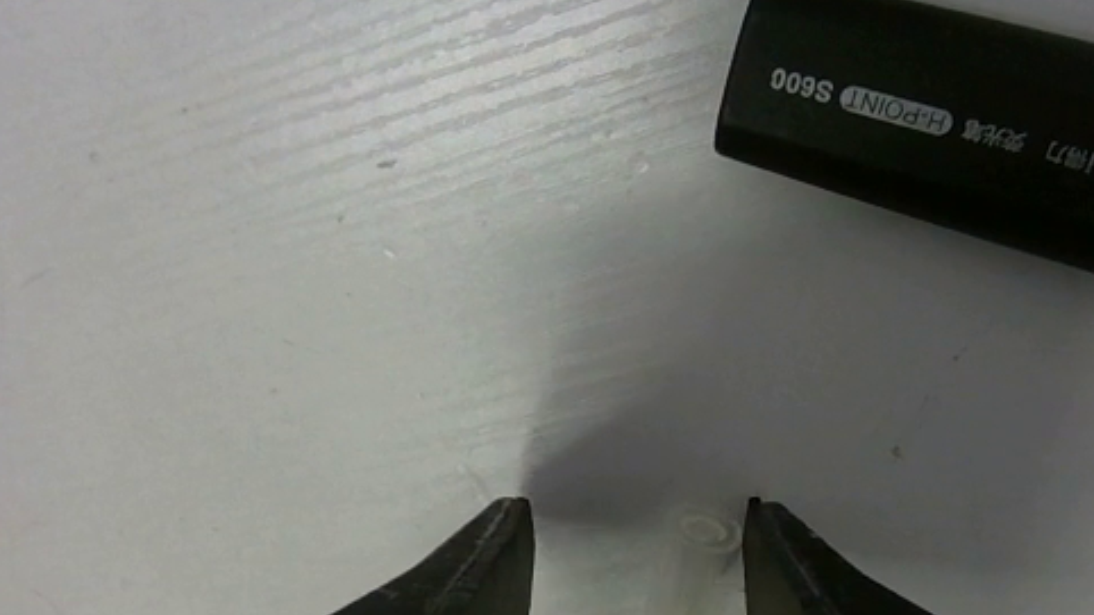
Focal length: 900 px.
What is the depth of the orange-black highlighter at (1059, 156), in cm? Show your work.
Real span ≈ 2.7 cm
Edges: (1035, 256), (1088, 42)
Span in pixels = √((1088 − 1035)² + (256 − 42)²) = 220 px
Distance from the camera = focal length × real span ÷ span in pixels = 900 × 2.7 ÷ 220 = 11.0 cm
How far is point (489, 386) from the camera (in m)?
0.148
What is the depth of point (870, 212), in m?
0.128
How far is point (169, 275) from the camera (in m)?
0.148
